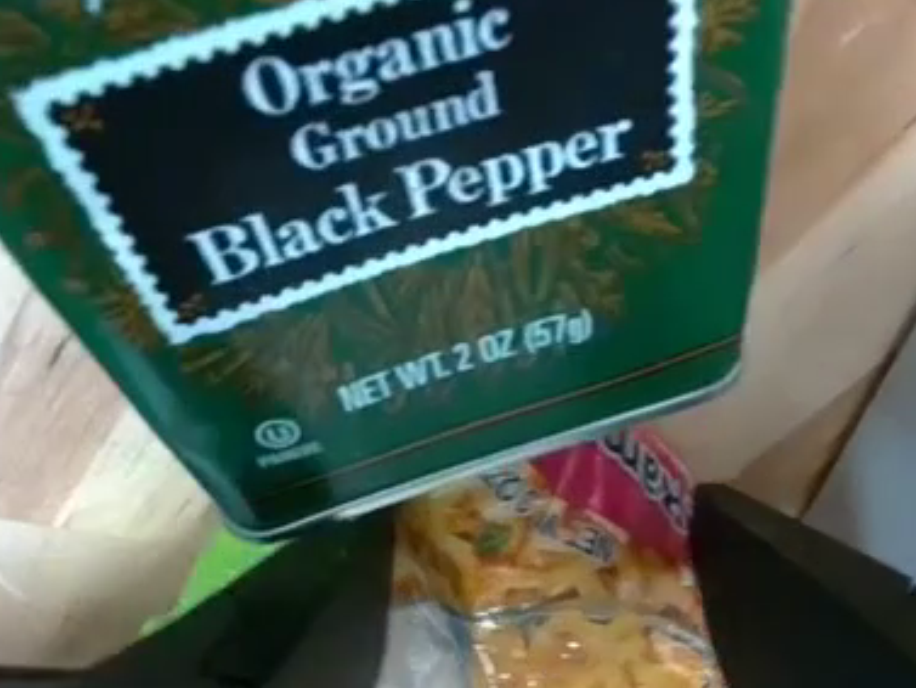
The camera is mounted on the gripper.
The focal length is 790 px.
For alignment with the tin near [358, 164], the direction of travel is left.
